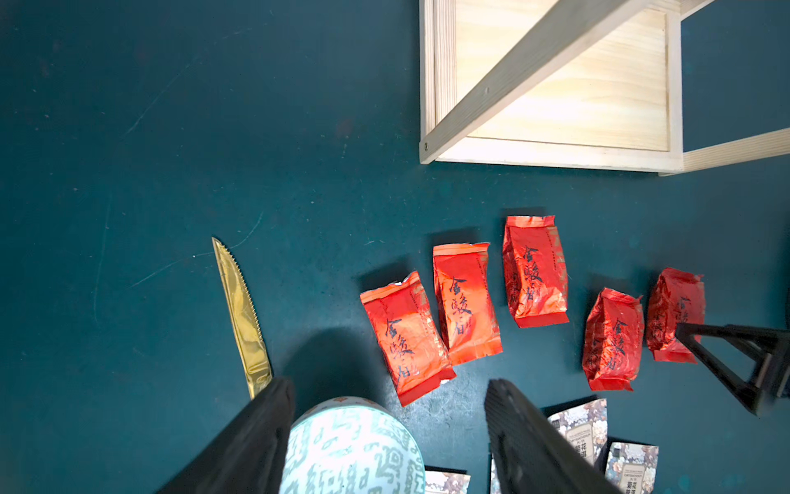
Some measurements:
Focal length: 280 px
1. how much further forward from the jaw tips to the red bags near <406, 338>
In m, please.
Still 0.109 metres.
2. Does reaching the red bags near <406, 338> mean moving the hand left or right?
I'm going with right.
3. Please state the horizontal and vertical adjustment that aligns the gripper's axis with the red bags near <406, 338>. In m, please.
It's 0.013 metres right and 0.086 metres down in the gripper's frame.
